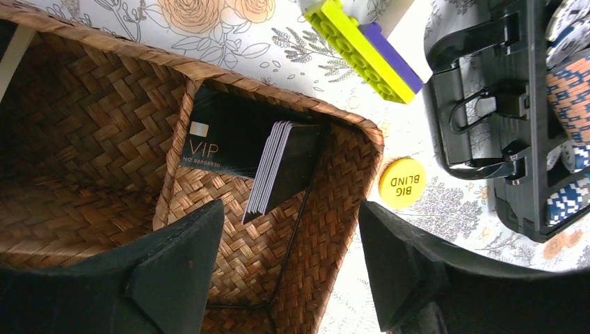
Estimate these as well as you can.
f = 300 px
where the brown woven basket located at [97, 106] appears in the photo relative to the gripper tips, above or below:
above
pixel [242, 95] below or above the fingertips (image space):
above
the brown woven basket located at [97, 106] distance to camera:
7.2 inches
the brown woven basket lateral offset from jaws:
4.8 inches to the left
